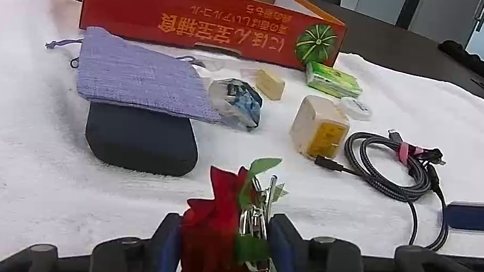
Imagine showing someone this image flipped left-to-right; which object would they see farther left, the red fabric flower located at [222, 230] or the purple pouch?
the red fabric flower
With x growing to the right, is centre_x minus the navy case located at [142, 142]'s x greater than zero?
yes
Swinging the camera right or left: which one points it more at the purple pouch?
left
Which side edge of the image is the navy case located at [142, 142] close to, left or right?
left
